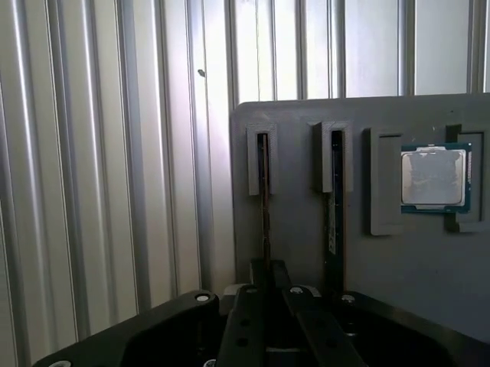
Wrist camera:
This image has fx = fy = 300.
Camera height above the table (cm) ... 18
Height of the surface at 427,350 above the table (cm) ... 9
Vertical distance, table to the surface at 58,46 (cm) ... 0
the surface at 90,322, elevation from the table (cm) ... 0
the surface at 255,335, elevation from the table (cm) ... 9
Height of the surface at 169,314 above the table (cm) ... 8
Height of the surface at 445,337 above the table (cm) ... 9
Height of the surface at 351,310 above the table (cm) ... 8
